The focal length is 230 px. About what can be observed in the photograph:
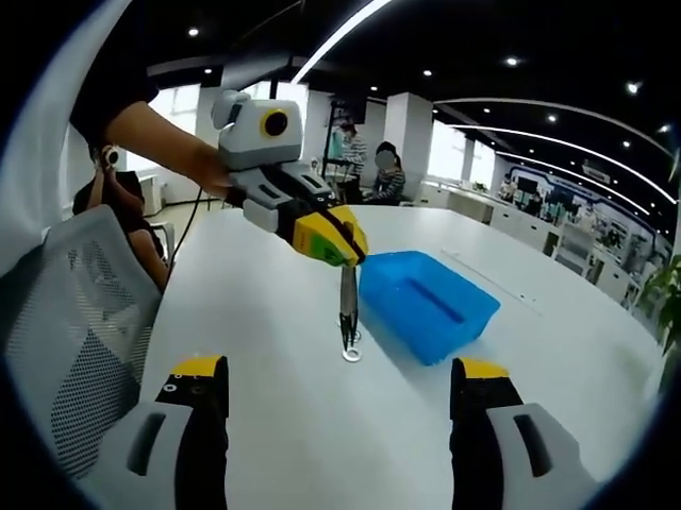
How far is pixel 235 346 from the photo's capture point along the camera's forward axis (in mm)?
198

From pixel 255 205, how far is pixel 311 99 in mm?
4647

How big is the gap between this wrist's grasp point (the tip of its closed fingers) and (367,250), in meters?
0.077

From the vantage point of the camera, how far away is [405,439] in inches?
5.03

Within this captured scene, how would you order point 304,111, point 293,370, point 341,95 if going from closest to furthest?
point 293,370
point 341,95
point 304,111

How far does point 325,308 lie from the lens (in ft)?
0.911

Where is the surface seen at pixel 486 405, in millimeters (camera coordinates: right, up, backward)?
(53, -54, -57)

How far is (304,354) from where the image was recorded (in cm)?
20.6

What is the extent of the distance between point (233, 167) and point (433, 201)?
3.340 m

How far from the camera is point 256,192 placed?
16.0 centimetres

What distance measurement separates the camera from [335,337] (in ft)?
0.764

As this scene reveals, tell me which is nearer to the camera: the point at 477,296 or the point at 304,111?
the point at 477,296

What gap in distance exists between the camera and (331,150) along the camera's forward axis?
1.853 meters

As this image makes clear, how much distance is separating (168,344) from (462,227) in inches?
35.77

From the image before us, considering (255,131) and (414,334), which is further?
(414,334)

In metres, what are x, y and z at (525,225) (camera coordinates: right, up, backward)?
(1.970, 0.361, -1.804)

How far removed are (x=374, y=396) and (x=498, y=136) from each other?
21.475 ft

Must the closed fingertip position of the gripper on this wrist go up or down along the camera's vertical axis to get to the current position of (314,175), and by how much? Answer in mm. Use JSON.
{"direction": "up", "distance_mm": 141}

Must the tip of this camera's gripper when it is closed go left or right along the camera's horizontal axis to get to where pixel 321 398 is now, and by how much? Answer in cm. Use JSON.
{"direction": "left", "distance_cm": 2.1}

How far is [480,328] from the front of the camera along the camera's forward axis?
218 millimetres

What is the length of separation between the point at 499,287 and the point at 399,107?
435.7 cm

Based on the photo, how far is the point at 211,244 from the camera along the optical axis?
410 mm

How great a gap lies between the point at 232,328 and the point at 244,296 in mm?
63

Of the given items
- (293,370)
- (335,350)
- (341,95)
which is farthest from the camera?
(341,95)

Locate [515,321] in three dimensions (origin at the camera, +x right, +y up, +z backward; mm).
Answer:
(277, -100, -270)

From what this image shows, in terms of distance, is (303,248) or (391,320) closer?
(303,248)

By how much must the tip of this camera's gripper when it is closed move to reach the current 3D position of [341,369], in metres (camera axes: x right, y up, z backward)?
(-0.005, -0.042, -0.069)
